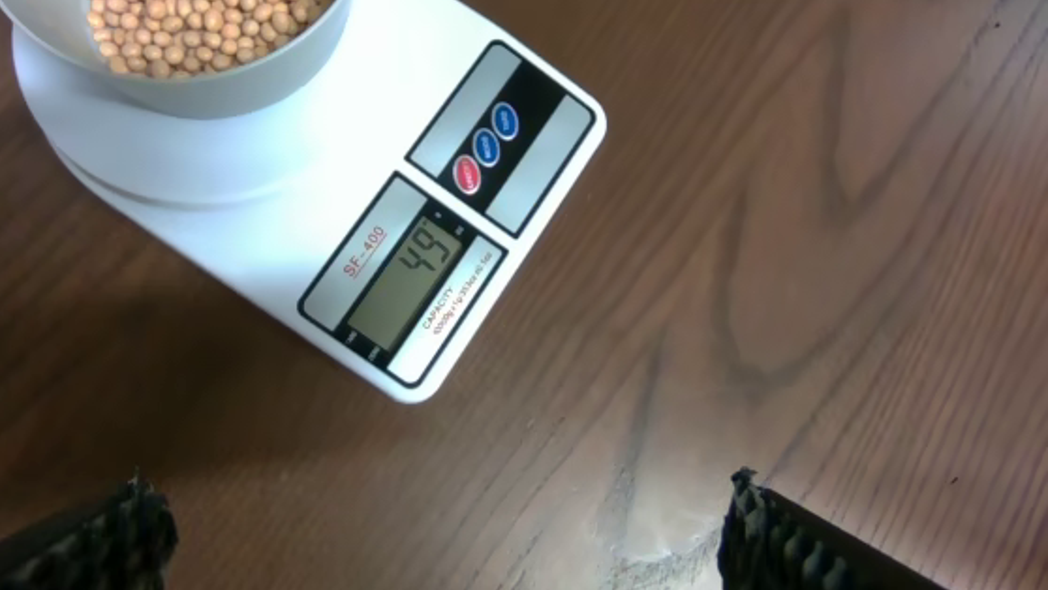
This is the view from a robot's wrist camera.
Query: After a vertical flip (top swapped with bottom), which half of the image would the part of the scale at (361, 200) be in, left or right? Answer in JSON.
Result: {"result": "left"}
Query: If the scale at (361, 200) were knocked straight sideways toward the closer of the photo's left and right edges, which edge would it head for, left or right? Answer in JSON.
Result: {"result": "left"}
